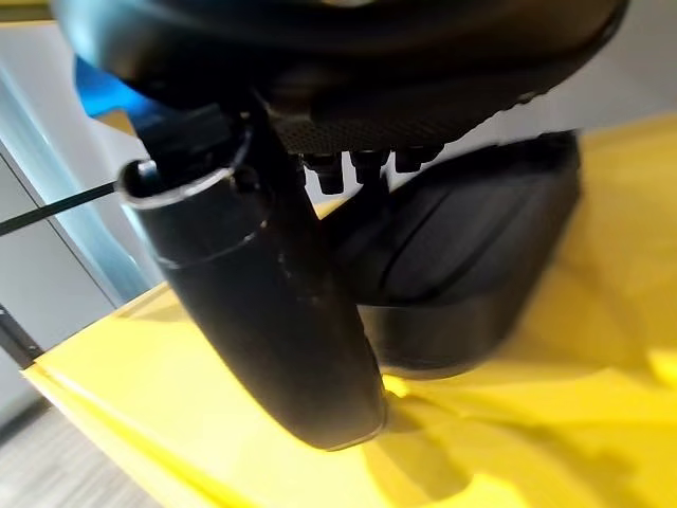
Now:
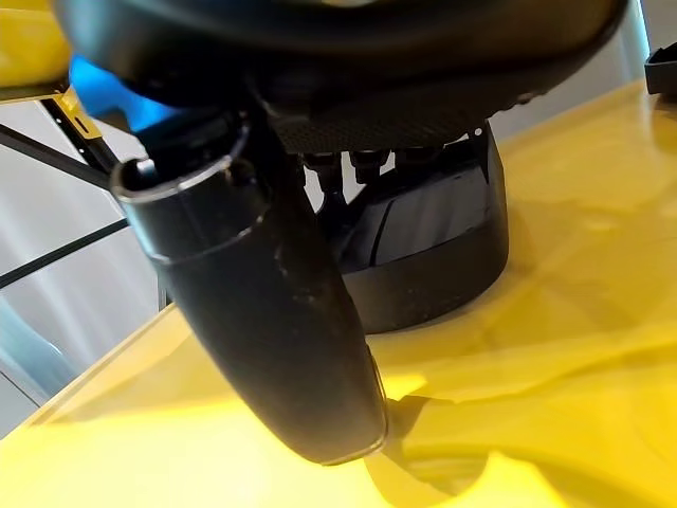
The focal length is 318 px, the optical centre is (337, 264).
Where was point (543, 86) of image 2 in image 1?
on the gripper
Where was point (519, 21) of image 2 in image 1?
on the gripper
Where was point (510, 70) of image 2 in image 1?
on the gripper
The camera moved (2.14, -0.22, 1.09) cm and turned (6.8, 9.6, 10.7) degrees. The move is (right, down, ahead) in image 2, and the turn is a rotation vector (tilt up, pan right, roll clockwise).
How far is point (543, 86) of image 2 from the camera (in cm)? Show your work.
In image 1: it moves with the camera, so can't triangulate
Depth ~ 5.5 cm
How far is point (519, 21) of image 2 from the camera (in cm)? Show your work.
In image 1: it moves with the camera, so can't triangulate
Depth ~ 4.4 cm
